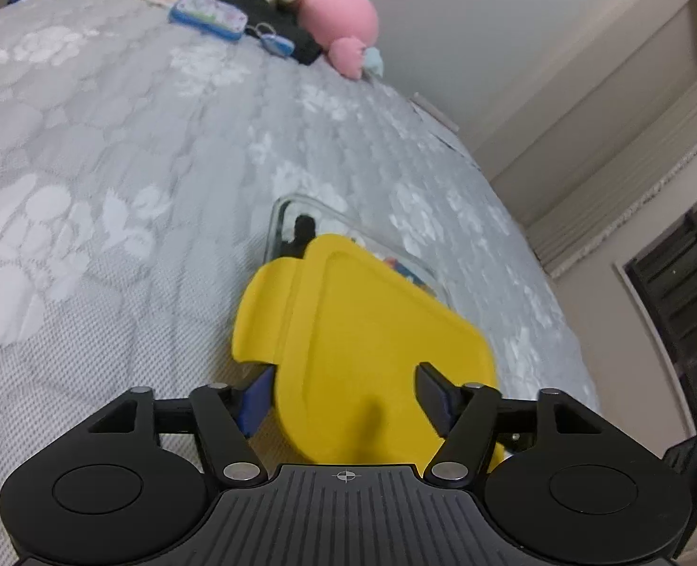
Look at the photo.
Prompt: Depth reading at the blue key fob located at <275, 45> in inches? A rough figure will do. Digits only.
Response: 24

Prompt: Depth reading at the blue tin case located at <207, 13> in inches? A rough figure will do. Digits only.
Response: 19

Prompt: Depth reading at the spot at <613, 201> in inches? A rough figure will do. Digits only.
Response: 58

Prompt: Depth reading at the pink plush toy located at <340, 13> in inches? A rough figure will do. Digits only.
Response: 30

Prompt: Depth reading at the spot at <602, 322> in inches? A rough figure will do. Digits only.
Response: 57

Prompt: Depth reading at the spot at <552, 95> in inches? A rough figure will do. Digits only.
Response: 51

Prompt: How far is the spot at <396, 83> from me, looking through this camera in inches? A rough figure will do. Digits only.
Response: 49

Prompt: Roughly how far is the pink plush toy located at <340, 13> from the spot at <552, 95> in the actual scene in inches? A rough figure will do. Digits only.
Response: 44

